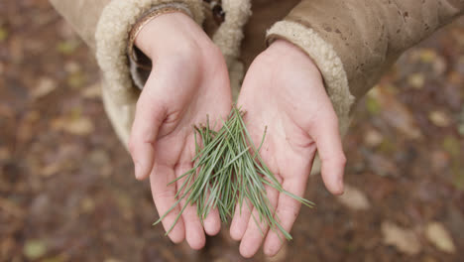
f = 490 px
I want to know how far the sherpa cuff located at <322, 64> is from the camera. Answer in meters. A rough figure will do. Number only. 0.39
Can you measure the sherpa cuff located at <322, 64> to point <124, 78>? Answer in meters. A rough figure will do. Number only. 0.17
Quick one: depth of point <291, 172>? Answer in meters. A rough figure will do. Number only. 0.40
